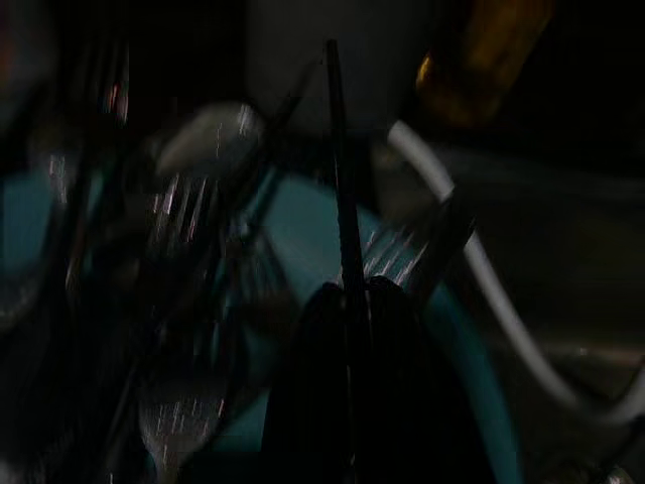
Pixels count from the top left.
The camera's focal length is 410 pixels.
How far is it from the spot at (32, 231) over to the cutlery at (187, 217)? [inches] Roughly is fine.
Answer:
roughly 2 inches
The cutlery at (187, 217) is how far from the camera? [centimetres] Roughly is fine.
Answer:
16 centimetres, roughly.
